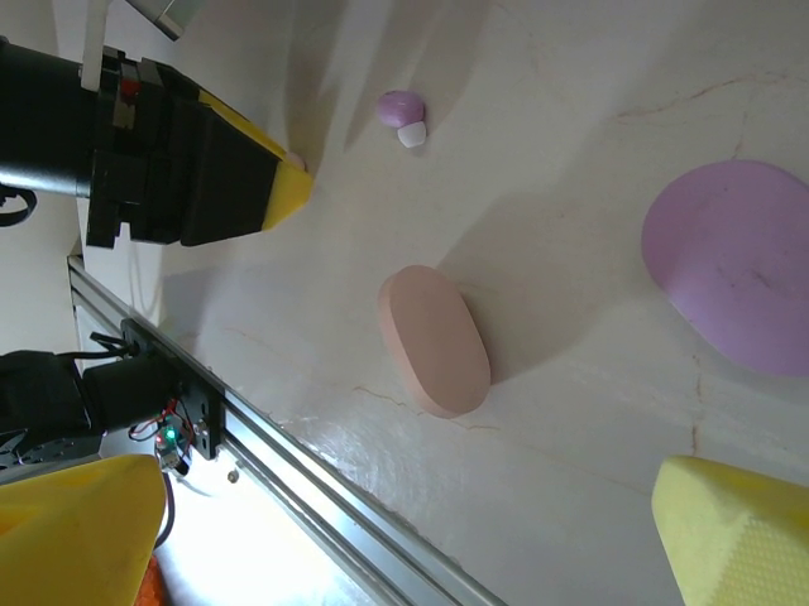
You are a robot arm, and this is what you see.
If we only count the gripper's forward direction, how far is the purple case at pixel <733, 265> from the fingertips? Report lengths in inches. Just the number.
1.8

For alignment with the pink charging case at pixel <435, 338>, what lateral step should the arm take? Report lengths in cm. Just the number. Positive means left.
-1.0

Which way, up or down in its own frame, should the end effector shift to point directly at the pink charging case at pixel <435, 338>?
down

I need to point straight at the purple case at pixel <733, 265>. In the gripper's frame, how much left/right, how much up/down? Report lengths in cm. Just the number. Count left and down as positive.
-8.1, -2.5

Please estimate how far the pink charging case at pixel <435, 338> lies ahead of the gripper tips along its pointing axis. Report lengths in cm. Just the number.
8.9

